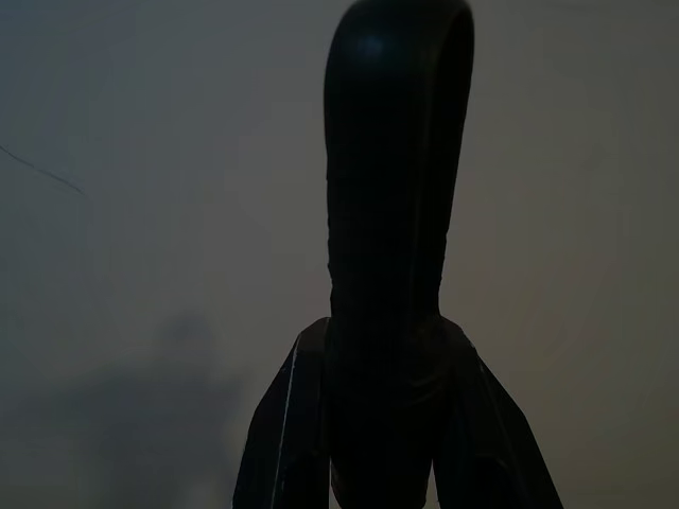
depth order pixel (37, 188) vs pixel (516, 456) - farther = pixel (37, 188)
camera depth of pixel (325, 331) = 0.086 metres
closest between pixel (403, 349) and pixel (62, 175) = pixel (403, 349)
